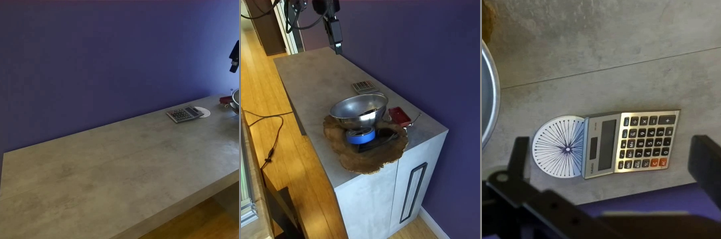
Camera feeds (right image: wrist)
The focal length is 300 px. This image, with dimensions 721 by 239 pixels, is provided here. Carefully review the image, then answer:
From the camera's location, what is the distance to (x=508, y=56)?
363 mm

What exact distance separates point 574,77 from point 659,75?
11.8cm

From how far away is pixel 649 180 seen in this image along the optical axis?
0.50 metres

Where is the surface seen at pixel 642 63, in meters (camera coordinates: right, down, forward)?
(0.053, -0.075, 0.410)

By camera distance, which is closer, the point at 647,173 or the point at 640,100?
the point at 640,100

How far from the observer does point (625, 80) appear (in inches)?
16.37

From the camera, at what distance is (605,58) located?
0.40 m

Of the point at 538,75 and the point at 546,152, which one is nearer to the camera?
the point at 538,75

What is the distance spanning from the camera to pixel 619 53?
39.6 centimetres

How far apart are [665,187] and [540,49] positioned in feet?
1.02

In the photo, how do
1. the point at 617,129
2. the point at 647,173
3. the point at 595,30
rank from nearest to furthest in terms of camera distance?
1. the point at 595,30
2. the point at 617,129
3. the point at 647,173

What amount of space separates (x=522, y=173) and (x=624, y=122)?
0.31m

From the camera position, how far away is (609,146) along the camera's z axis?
0.43 m

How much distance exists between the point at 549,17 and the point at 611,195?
0.30 meters

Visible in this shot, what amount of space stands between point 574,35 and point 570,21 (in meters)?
0.02

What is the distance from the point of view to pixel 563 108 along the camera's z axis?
1.354 feet

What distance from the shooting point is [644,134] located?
44.2 cm

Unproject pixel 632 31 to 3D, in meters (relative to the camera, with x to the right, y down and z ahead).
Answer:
(0.038, -0.112, 0.388)

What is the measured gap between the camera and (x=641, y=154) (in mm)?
456

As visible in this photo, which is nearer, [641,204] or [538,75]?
[538,75]

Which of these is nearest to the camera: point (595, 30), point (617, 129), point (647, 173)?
point (595, 30)

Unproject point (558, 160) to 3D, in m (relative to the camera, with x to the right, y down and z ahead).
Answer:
(-0.064, 0.062, 0.440)

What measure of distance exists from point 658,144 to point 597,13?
20.9cm
